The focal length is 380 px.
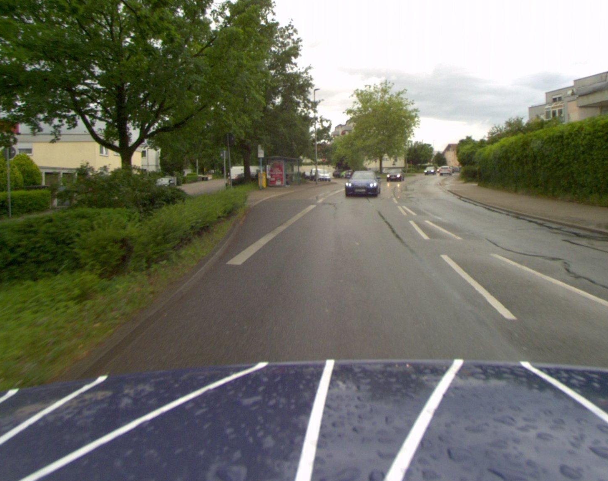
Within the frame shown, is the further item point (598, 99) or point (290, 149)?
point (290, 149)

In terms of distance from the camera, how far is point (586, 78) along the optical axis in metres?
48.6

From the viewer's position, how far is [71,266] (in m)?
4.65

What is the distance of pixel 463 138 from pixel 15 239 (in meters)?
50.1

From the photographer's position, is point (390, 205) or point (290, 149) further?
point (290, 149)

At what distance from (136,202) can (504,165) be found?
20.8 metres

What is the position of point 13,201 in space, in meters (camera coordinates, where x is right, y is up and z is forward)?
(-13.12, 1.91, 18.29)

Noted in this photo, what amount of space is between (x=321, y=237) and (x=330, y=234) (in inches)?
16.7

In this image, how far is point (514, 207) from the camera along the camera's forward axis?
1433 centimetres

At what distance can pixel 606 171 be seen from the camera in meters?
12.2

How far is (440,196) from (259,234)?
14214 millimetres

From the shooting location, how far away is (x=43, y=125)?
9.31m

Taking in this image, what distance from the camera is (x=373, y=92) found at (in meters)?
67.0

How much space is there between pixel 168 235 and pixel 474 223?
8.73 metres

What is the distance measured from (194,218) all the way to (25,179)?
70.1ft

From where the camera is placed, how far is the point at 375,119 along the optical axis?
65.3m

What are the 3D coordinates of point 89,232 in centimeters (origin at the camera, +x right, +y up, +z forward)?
(-286, 14, 542)

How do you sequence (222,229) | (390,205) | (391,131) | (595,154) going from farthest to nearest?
1. (391,131)
2. (390,205)
3. (595,154)
4. (222,229)

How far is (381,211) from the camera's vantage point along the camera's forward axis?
572 inches

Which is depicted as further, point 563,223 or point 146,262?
point 563,223

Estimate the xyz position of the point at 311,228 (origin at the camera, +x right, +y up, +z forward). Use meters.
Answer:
(0.25, 0.37, 10.65)

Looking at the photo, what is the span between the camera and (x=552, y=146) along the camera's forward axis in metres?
14.9

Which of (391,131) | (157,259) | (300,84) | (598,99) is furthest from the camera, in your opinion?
(391,131)
